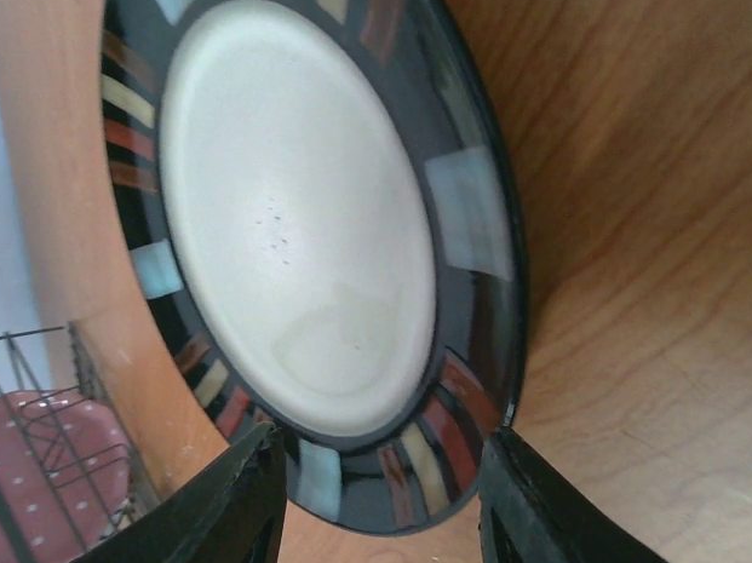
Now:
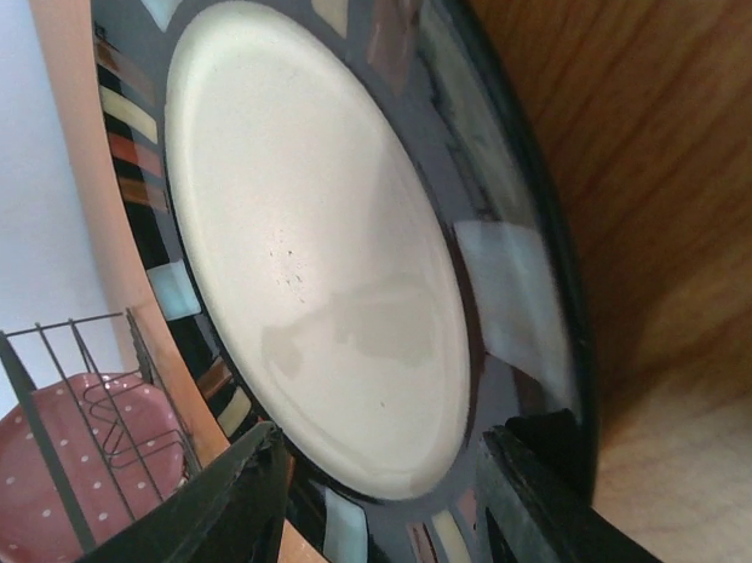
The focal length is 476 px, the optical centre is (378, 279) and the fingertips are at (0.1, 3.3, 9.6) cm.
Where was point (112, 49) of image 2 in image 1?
[119, 41]
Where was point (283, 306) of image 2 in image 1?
[268, 273]
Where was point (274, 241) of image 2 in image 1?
[262, 210]
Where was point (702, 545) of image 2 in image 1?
[615, 406]
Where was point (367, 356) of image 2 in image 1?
[351, 312]
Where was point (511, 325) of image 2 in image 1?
[471, 235]
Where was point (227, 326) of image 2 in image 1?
[207, 300]
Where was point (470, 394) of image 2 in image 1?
[435, 308]
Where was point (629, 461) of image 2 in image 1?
[560, 354]
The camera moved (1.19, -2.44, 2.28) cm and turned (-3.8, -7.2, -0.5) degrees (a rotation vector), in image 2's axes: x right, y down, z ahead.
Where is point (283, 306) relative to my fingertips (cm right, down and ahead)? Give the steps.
Same point in image 1: (268, 273)
Lens distortion: small
With the camera's turn undone = (268, 273) rotated by (3.8, 7.2, 0.5) degrees = (330, 241)
Shift in y = 241 - 306 = -65 px
Pixels from centre = 241 - 279 = -38 px
Depth = (focal length * move down - pixels from centre * move ahead) / shift = (476 * (-2.44) - (-38) * 2.28) / (-65) = (-1161.44 - (-86.64)) / (-65) = -1074.8 / (-65) = 16.5 cm
Right of the camera = (x - centre x) * depth / focal length = (283 - 378) * 16.5 / 476 = -3.3 cm
Down from the camera = (y - centre y) * depth / focal length = (306 - 279) * 16.5 / 476 = 0.9 cm
From the fingertips = (right, down, depth) - fingertips = (-3.3, 0.9, 16.5) - (0.1, 3.3, 9.6) = (-3.4, -2.4, 6.9) cm
Between the fingers? no
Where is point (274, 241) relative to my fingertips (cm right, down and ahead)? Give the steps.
Same point in image 1: (262, 210)
Lens distortion: small
With the camera's turn undone = (262, 210) rotated by (3.8, 7.2, 0.5) degrees = (324, 179)
Shift in y = 179 - 241 = -62 px
Pixels from centre = 179 - 279 = -100 px
Depth = (focal length * move down - pixels from centre * move ahead) / shift = (476 * (-2.44) - (-100) * 2.28) / (-62) = (-1161.44 - (-228)) / (-62) = -933.44 / (-62) = 15.1 cm
Right of the camera = (x - centre x) * depth / focal length = (274 - 378) * 15.1 / 476 = -3.3 cm
Down from the camera = (y - centre y) * depth / focal length = (241 - 279) * 15.1 / 476 = -1.2 cm
From the fingertips = (right, down, depth) - fingertips = (-3.3, -1.2, 15.1) - (0.1, 3.3, 9.6) = (-3.4, -4.5, 5.5) cm
Between the fingers? no
